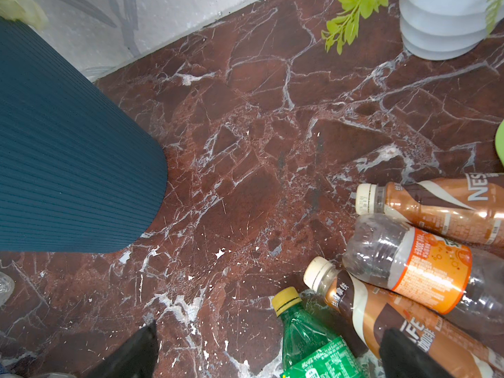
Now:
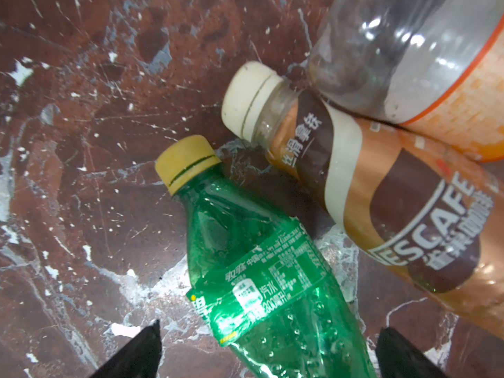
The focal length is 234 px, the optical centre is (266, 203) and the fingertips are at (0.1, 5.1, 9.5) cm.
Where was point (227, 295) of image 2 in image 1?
[302, 377]
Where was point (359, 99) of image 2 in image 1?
[364, 278]
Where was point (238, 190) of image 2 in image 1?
[310, 317]
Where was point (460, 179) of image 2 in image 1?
[415, 321]
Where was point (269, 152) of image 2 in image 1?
[325, 298]
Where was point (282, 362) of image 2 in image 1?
out of view
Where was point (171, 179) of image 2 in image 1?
[278, 307]
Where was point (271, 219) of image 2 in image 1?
[326, 334]
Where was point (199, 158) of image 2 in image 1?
[292, 298]
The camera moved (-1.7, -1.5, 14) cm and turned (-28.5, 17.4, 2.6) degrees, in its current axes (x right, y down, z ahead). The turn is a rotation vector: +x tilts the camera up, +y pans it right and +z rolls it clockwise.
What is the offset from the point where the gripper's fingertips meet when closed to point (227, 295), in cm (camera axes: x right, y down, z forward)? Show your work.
Match in image 1: (302, 377)
Lens distortion: small, but non-square pixels can throw off triangulation
Depth ≈ 11.4 cm
Right of the camera ≈ -1.9 cm
Down from the camera ≈ 4.2 cm
Offset = (right, down, depth) − fingertips = (-1.9, 4.2, 11.4) − (0.1, 5.1, 9.5) = (-2.0, -0.9, 1.9) cm
Would the fingertips close on that exact spot? no
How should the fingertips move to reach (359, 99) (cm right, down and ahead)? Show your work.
Match in image 1: (364, 278)
Lens distortion: small
With the camera's turn undone = (364, 278) rotated by (28.5, -17.4, -2.6) degrees = (286, 154)
Disparity in x = 286 − 359 = -73 px
Pixels from centre = 286 − 266 = 20 px
Depth = (focal length × move right − pixels from centre × move ahead) / disparity = (234 × (-1.7) − 20 × 14) / (-73) = (-397.8 − 280) / (-73) = -677.8 / (-73) = 9.3 cm
Right of the camera ≈ 3.7 cm
Down from the camera ≈ -3.9 cm
Offset = (right, down, depth) − fingertips = (3.7, -3.9, 9.3) − (0.1, 5.1, 9.5) = (3.6, -9.0, -0.2) cm
Would the fingertips close on that exact spot? no
